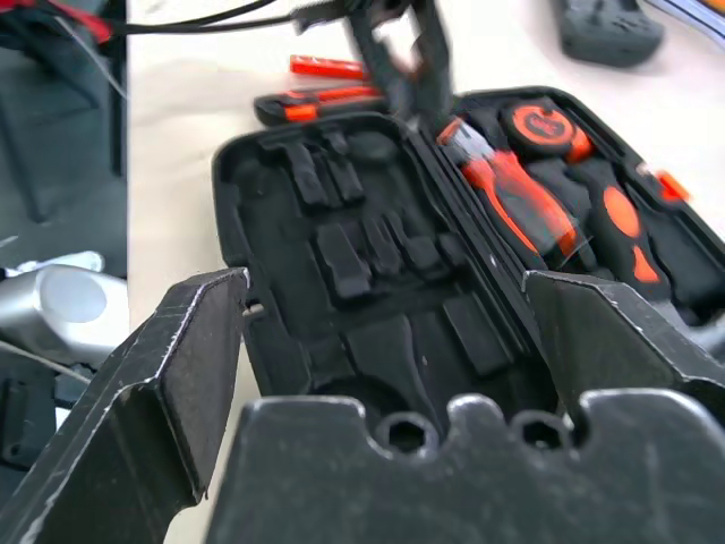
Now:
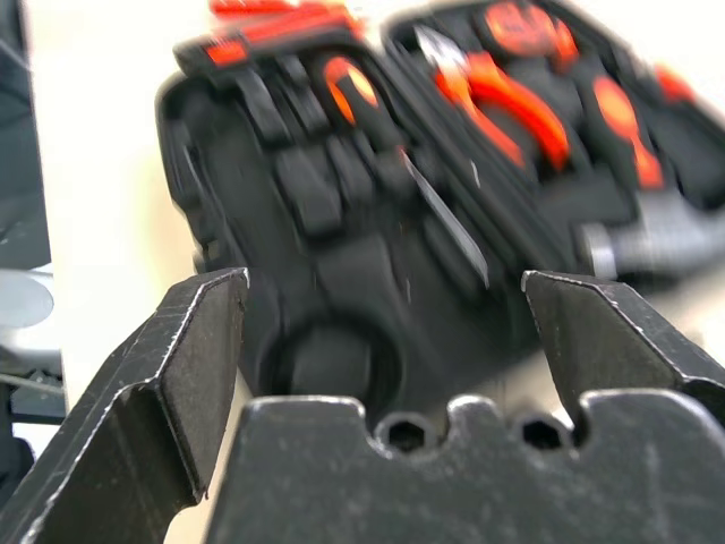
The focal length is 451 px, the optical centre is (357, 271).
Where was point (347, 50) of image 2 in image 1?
[386, 131]
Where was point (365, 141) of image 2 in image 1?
[397, 220]
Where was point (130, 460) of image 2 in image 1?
on the gripper
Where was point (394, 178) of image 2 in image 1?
[420, 259]
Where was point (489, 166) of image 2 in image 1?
[504, 257]
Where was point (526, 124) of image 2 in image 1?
[540, 218]
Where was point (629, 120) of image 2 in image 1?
[631, 223]
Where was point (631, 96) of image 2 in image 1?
[635, 202]
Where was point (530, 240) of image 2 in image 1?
[537, 331]
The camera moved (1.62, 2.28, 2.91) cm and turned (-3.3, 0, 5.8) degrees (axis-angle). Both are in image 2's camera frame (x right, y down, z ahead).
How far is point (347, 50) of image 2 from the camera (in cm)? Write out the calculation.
In image 1: (386, 131)
Lens distortion: small
Without the rotation = (386, 131) rotated by (3.3, 0, -5.8) degrees = (371, 100)
Disparity in y = 100 − 50 = 50 px
Pixels from centre = 100 − 271 = -171 px
Depth = (focal length × move down − pixels from centre × move ahead) / disparity = (451 × 2.28 − (-171) × 2.91) / 50 = (1028.28 − (-497.61)) / 50 = 1525.89 / 50 = 30.5 cm
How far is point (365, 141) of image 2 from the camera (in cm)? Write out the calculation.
In image 1: (397, 220)
Lens distortion: small
Without the rotation = (397, 220) rotated by (3.3, 0, -5.8) degrees = (391, 190)
Disparity in y = 190 − 141 = 49 px
Pixels from centre = 190 − 271 = -81 px
Depth = (focal length × move down − pixels from centre × move ahead) / disparity = (451 × 2.28 − (-81) × 2.91) / 49 = (1028.28 − (-235.71)) / 49 = 1263.99 / 49 = 25.8 cm
